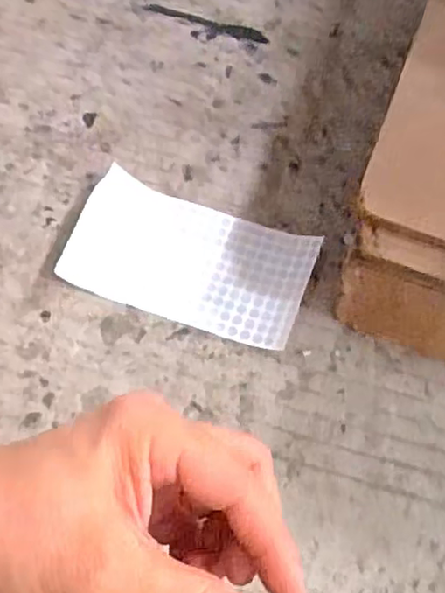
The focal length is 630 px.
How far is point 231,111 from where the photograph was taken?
70.0cm

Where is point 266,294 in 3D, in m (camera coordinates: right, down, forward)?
(0.041, -0.002, 0.585)

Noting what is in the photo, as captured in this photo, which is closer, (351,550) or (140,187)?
(351,550)

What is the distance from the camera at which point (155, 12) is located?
78.5 centimetres

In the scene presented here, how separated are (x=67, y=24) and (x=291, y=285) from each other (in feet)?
1.440

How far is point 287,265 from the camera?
0.595m

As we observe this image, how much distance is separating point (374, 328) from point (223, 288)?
0.143 metres

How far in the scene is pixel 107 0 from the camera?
0.797 metres

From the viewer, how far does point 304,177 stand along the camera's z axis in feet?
2.153

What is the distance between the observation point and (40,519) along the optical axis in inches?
7.12

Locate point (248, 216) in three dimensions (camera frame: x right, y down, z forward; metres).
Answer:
(0.026, -0.079, 0.633)

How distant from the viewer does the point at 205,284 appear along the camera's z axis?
1.944ft

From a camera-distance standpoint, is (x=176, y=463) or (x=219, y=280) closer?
(x=176, y=463)

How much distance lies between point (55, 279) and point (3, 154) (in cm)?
17.1

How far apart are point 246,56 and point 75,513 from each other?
2.149ft

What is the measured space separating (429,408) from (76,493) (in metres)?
0.420

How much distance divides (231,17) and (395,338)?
0.444m

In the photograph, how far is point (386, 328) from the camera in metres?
0.555

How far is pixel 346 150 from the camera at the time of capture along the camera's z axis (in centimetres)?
67.4

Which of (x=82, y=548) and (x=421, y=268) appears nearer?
(x=82, y=548)

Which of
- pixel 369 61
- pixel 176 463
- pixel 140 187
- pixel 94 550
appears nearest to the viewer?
pixel 94 550

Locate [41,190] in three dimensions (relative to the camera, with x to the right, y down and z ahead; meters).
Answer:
(-0.181, -0.106, 0.653)

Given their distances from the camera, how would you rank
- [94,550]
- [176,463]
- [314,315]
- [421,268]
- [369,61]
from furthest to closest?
1. [369,61]
2. [314,315]
3. [421,268]
4. [176,463]
5. [94,550]
